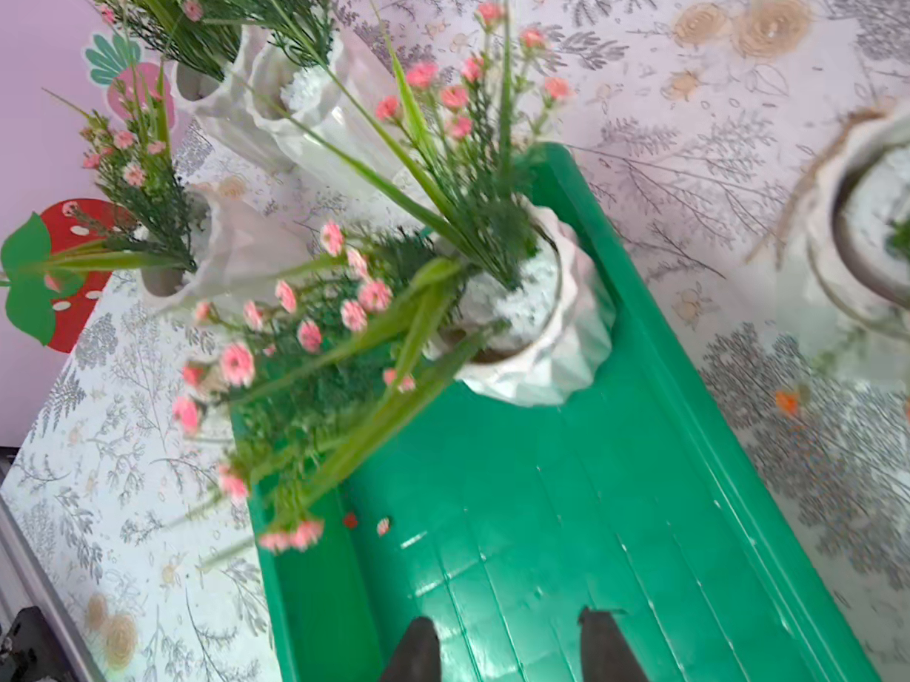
Pushed sideways the long way to the frame's border, which border does the white pot seen at [212, 100] hit, left or right?
Answer:
right
In a right-to-left scan of the image, is the green storage box seen at [601, 500] met before or after the midpoint?
Answer:
before
What sign is the green storage box seen at [601, 500]'s horizontal offset from centre if rightward counts as positive, negative or positive?
Answer:
positive
